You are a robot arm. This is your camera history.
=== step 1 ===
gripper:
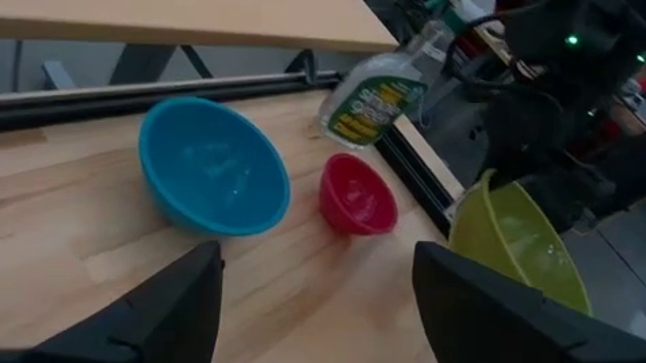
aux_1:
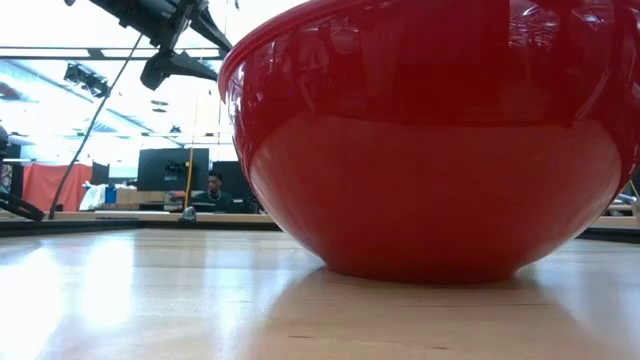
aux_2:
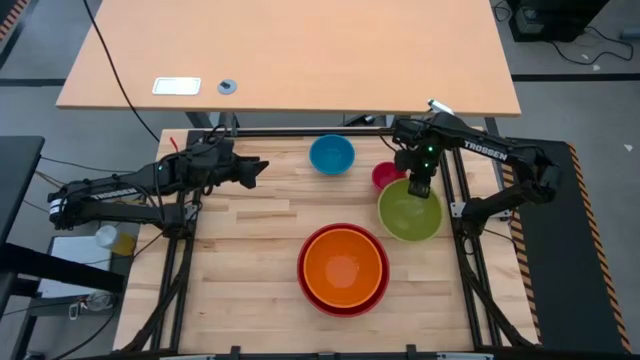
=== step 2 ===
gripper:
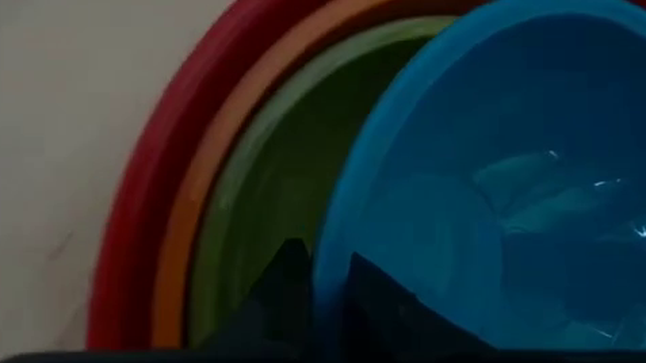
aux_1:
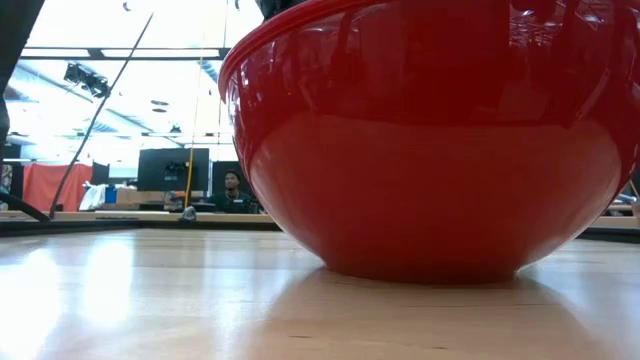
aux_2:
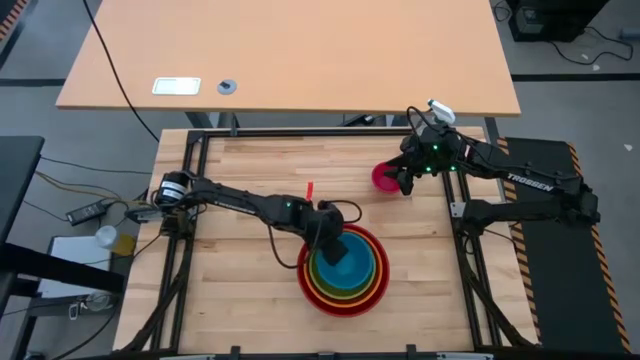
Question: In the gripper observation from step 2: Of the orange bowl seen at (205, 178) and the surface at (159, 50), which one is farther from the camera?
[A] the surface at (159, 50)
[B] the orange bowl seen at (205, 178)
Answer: [A]

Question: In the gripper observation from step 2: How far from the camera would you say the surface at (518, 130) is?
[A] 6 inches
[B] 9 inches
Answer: [A]

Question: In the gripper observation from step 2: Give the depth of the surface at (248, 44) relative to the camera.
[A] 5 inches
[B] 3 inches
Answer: [A]

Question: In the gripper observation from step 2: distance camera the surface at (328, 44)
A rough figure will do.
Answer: 5 inches.

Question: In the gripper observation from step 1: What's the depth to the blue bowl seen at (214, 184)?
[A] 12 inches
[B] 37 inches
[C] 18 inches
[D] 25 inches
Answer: [C]

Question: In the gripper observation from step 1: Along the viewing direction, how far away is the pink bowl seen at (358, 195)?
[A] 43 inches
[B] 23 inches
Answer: [B]

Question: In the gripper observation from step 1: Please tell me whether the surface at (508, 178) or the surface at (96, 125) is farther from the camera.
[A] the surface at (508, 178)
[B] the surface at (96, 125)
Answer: [A]

